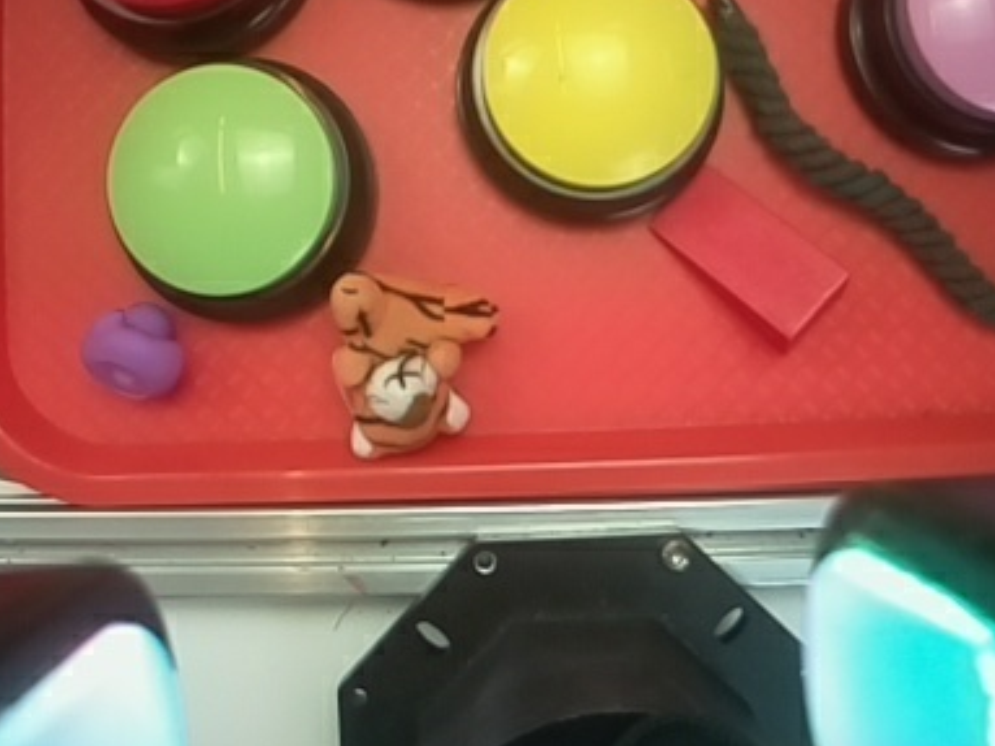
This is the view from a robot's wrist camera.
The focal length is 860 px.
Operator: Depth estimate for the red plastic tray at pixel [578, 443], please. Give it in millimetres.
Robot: 280 millimetres.
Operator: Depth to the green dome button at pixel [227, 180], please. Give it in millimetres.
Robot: 251 millimetres.
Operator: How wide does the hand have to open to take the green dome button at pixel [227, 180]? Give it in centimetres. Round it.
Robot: 8 centimetres.
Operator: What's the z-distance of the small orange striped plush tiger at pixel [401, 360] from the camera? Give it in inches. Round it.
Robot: 10 inches.
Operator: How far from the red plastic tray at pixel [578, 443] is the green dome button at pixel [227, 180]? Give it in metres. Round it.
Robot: 0.14 metres.
